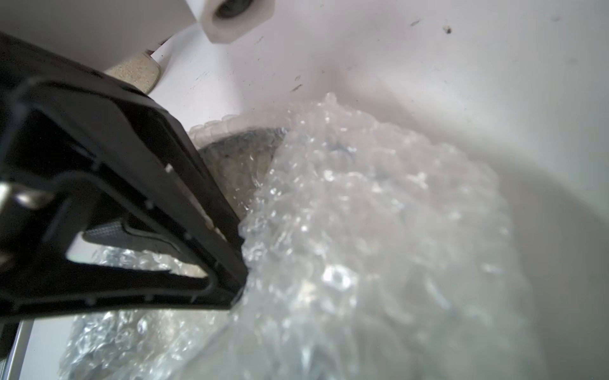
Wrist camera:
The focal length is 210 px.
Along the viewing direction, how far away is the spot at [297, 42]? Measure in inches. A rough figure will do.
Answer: 7
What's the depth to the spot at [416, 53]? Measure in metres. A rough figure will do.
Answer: 0.12
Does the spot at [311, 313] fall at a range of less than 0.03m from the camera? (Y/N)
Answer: N.
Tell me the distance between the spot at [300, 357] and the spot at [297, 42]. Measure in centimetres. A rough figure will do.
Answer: 19
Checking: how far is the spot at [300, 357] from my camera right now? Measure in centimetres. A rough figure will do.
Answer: 6
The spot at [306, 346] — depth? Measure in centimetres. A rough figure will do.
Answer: 6
